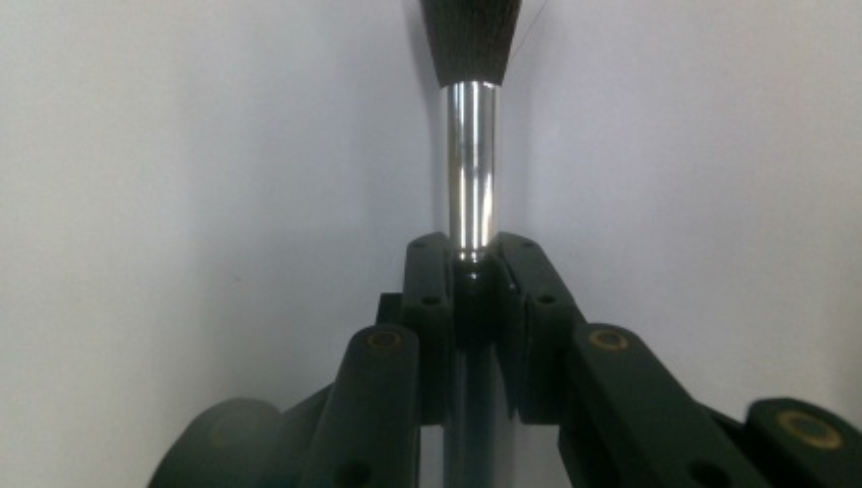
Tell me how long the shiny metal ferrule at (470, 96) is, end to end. 0.034 metres.
